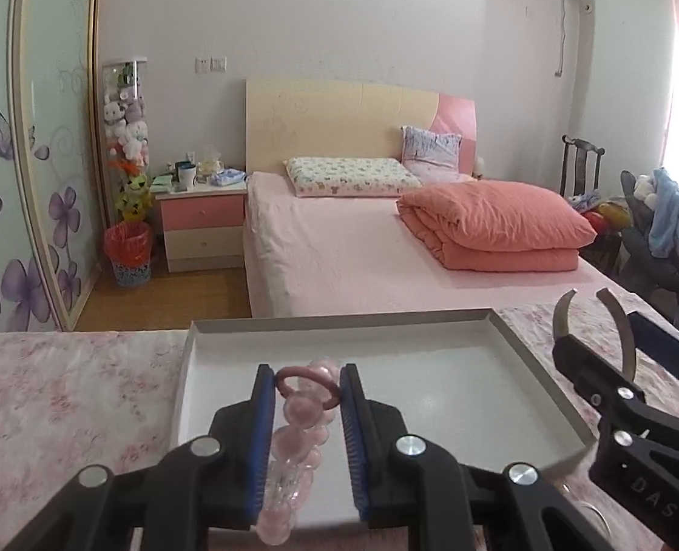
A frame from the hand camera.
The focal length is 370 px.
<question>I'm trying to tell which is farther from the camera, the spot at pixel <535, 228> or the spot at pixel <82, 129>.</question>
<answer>the spot at pixel <82, 129></answer>
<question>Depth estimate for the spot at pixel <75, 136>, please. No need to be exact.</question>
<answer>1.4 m</answer>
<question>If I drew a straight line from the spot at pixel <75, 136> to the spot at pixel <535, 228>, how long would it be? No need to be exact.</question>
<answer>2.1 m</answer>
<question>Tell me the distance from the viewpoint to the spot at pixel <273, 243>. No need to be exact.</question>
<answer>1.3 m</answer>
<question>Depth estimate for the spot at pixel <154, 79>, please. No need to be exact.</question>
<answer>1.7 m</answer>
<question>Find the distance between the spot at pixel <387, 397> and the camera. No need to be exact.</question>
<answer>0.3 m</answer>
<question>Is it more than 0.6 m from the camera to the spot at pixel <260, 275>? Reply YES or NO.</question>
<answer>YES</answer>
